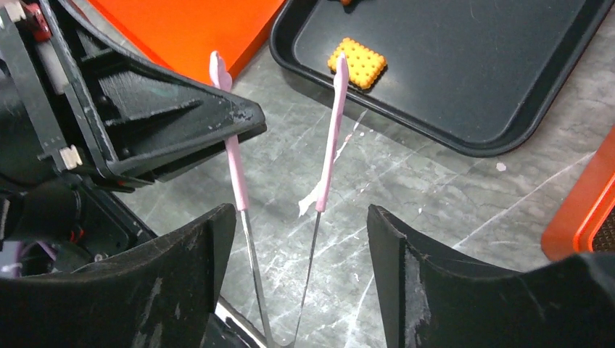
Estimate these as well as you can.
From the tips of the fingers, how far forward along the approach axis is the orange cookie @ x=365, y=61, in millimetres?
about 174 millimetres
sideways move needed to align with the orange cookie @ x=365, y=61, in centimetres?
5.2 centimetres right
